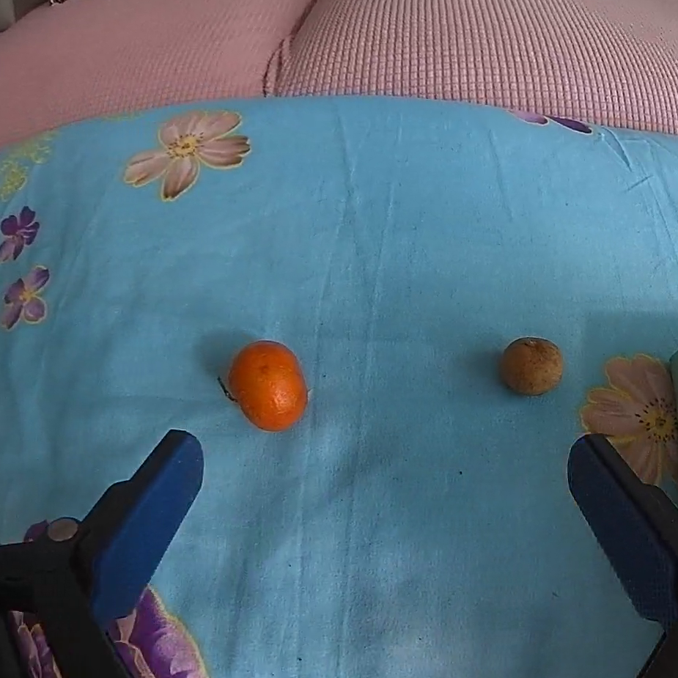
Which way would a fan aimed from the small brown round fruit at (x=530, y=366) at the mandarin at (x=268, y=385) push the air, left or right as seen by the camera?
=> left
Which way, left or right in the camera's view, would the mandarin at (x=268, y=385) move if kicked on the side turned toward the small brown round fruit at (x=530, y=366)?
=> left
